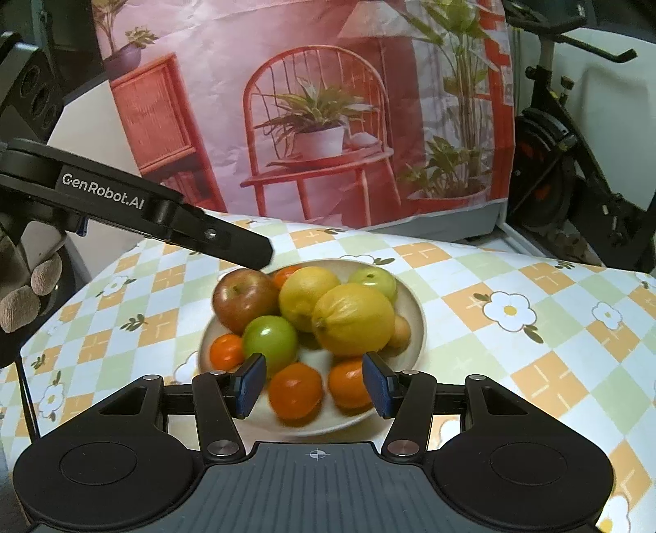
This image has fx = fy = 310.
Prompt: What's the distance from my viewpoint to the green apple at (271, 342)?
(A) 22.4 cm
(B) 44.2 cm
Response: A

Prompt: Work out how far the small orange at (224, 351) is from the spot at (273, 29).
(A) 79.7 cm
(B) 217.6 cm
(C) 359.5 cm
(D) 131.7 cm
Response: A

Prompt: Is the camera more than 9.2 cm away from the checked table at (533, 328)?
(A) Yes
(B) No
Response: A

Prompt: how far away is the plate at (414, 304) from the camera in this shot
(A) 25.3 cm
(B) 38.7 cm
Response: A

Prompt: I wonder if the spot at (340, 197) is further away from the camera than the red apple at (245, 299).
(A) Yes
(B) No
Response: A

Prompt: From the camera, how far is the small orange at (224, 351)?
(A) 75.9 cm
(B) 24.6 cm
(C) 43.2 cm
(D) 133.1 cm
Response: B

